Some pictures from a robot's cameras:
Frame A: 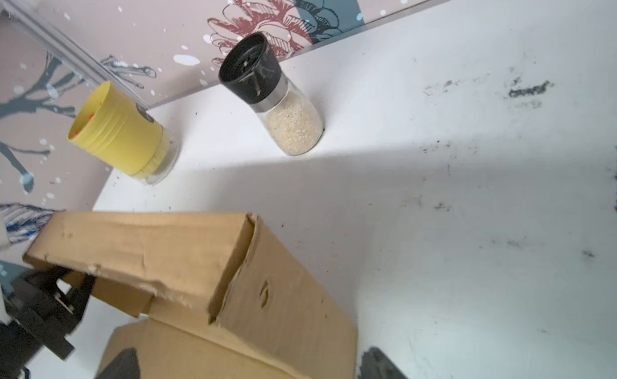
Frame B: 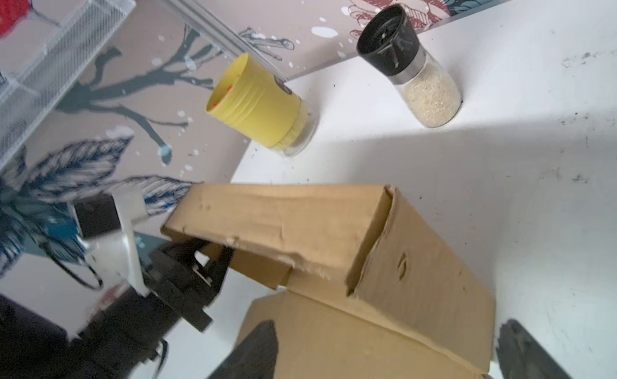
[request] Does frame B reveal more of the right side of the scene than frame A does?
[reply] no
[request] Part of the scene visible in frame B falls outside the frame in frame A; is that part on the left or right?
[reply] left
